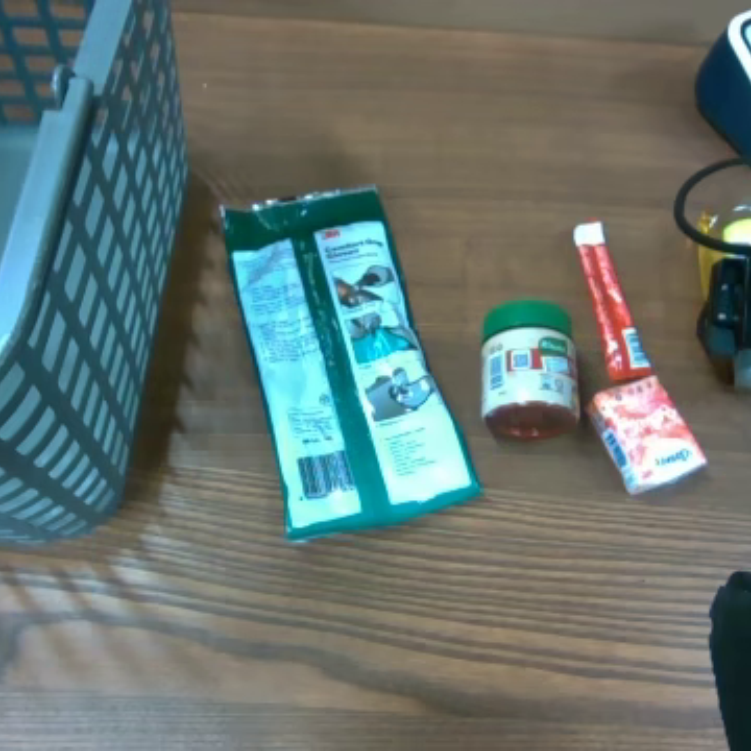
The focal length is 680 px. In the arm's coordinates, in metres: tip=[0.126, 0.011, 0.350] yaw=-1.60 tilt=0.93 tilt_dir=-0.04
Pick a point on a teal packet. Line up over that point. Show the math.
Teal packet: pixel (366, 434)
Where the gripper would land: (343, 698)
Gap right in the picture: about 0.012 m
Gap up in the picture: about 0.172 m
Picture right, in the arm's axes = (cos(yaw), sin(yaw)) = (cos(-1.60), sin(-1.60)) = (-0.029, -1.000)
Picture up, in the arm's axes = (-sin(yaw), cos(yaw)) = (1.000, -0.029)
Move = gap right * picture right + gap up * picture up = 0.012 * (-0.029, -1.000) + 0.172 * (1.000, -0.029) = (0.172, -0.017) m
New position = tip + move = (0.126, 0.011) + (0.172, -0.017) = (0.298, -0.006) m
Distance to move = sqrt(0.172^2 + (-0.017)^2) = 0.173 m
Lined up before the move (within 0.02 m)? 0.173 >= 0.02, so no
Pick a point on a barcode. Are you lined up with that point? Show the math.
Barcode: pixel (324, 470)
Where the gripper would land: (343, 698)
Gap right in the picture: about -0.017 m
Gap up in the picture: about 0.145 m
Picture right, in the arm's axes = (cos(yaw), sin(yaw)) = (cos(-1.60), sin(-1.60)) = (-0.029, -1.000)
Picture up, in the arm's axes = (-sin(yaw), cos(yaw)) = (1.000, -0.029)
Move = gap right * picture right + gap up * picture up = -0.017 * (-0.029, -1.000) + 0.145 * (1.000, -0.029) = (0.145, 0.013) m
New position = tip + move = (0.126, 0.011) + (0.145, 0.013) = (0.271, 0.024) m
Distance to move = sqrt(0.145^2 + 0.013^2) = 0.146 m
Lined up (within 0.02 m)? 0.146 >= 0.02, so no
